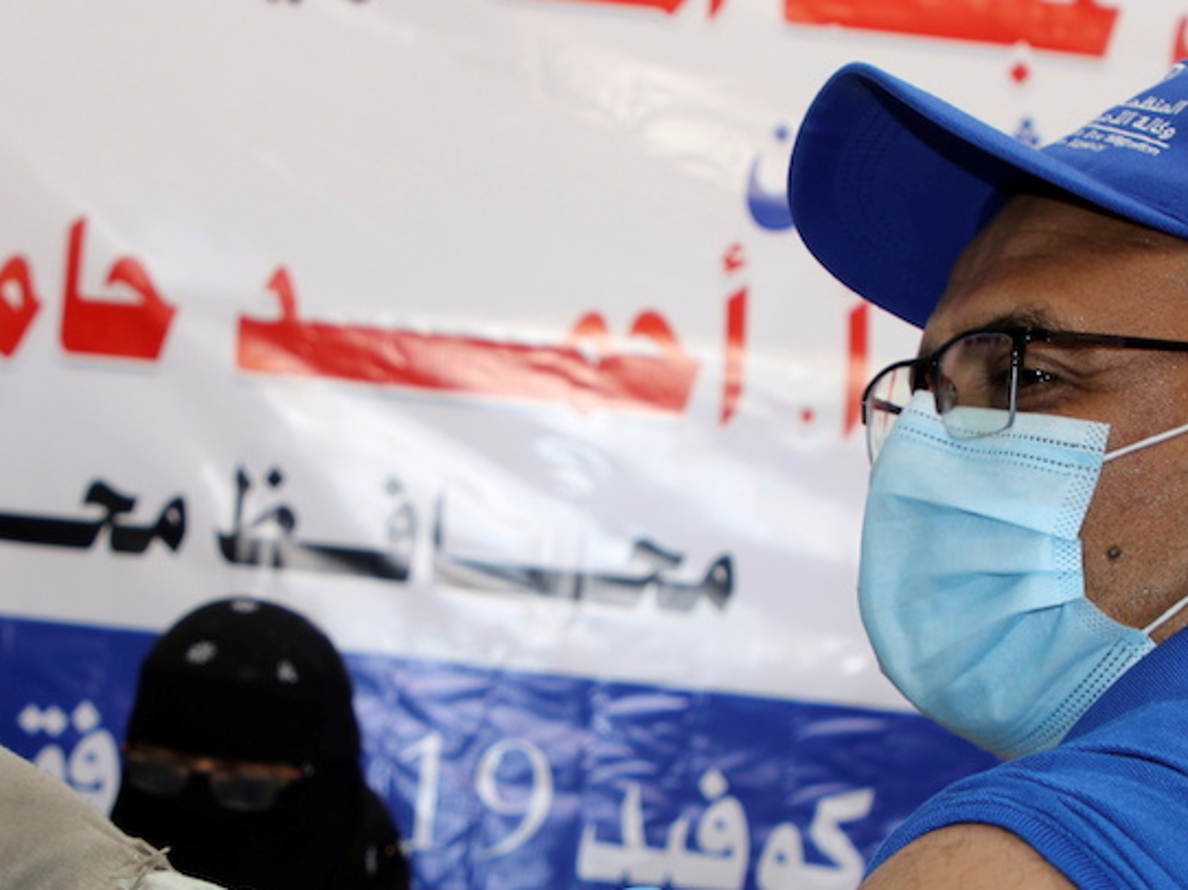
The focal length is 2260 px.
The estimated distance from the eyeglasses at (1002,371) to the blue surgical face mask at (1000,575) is 7.1 centimetres.
